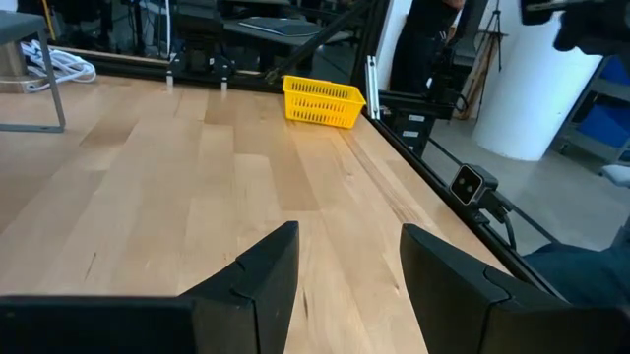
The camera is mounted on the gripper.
Give your best guess for how wide the yellow basket at 324,101 is. Use mm.

144

